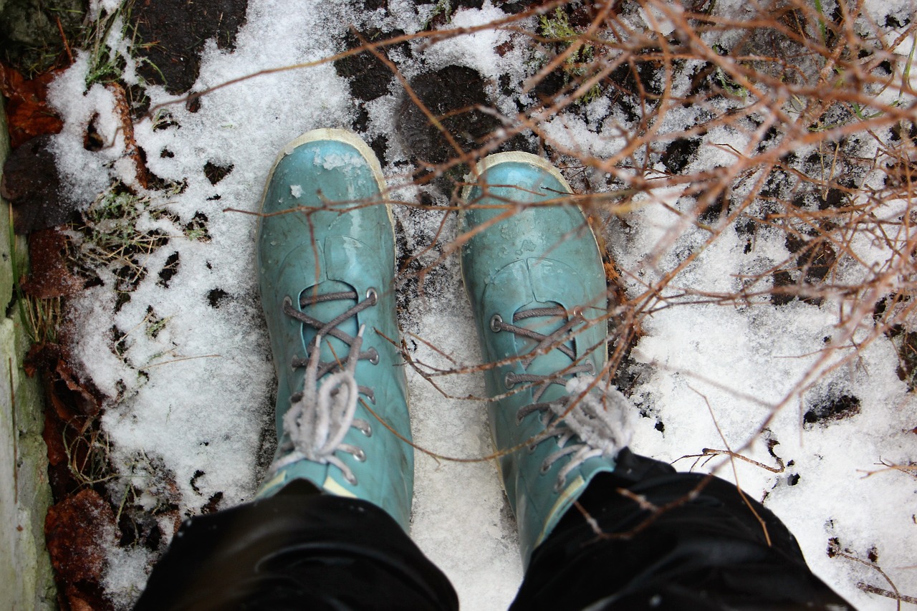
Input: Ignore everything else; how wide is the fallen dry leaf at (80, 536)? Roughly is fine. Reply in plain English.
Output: Around 0.05 m, I'd say.
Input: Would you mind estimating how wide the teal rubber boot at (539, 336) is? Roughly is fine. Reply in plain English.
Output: That'd be about 0.09 m.
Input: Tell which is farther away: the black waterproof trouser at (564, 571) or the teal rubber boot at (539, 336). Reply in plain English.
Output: the teal rubber boot
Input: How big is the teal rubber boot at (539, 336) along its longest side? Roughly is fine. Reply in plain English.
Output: Somewhere around 0.30 m.
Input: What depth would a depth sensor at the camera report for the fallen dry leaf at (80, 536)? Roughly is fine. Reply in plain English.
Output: I'd estimate 0.63 m.
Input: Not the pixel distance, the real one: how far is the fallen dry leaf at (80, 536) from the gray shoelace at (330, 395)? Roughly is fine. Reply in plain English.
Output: That's roughly 0.23 m.
